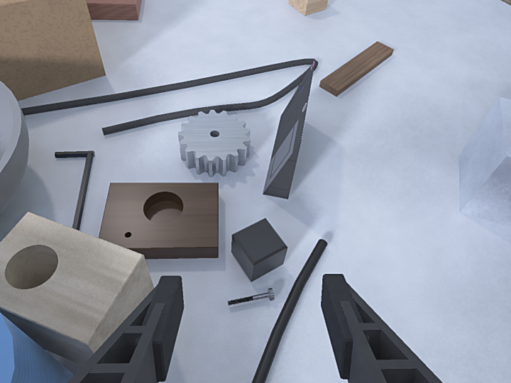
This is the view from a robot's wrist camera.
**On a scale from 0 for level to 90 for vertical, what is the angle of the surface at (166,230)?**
0 degrees.

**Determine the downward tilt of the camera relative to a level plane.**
52 degrees.

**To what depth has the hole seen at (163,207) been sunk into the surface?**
1 cm.

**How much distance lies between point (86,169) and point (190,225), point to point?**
9 cm.

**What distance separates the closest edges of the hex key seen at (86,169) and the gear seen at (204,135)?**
6 cm.

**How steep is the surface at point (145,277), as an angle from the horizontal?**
90 degrees.

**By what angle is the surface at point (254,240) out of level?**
0 degrees.

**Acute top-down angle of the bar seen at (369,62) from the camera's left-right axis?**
47 degrees.

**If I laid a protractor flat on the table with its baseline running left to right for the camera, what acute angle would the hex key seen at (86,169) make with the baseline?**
84 degrees.

